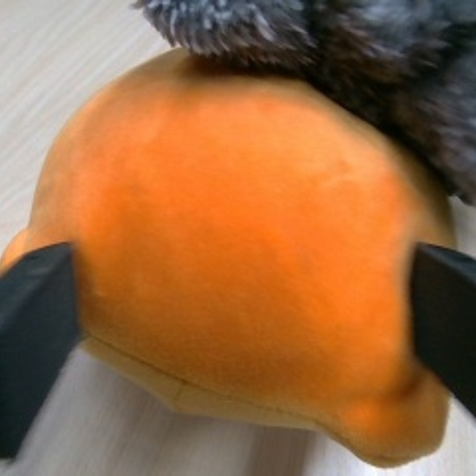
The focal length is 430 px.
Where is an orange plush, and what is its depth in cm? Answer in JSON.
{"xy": [240, 209], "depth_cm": 7.8}
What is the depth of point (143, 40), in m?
0.352
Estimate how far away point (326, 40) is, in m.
0.097
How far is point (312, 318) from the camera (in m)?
0.078
